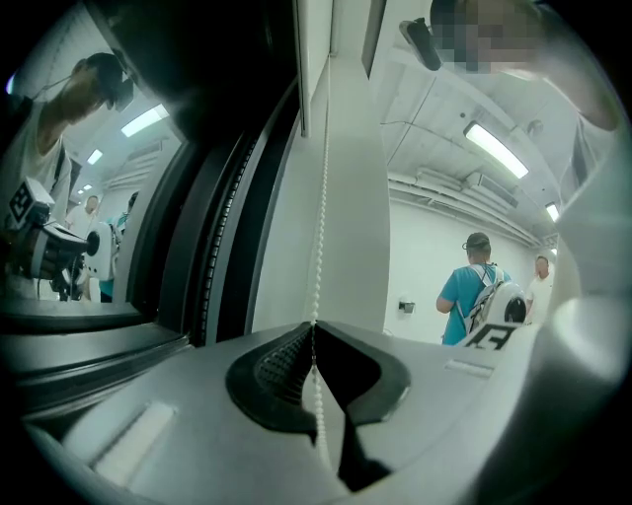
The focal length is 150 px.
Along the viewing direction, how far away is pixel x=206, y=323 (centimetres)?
Approx. 16 cm
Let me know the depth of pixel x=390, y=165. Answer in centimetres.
Approx. 182 cm
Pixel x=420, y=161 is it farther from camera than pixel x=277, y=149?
Yes
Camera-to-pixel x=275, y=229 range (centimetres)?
Approx. 27 cm
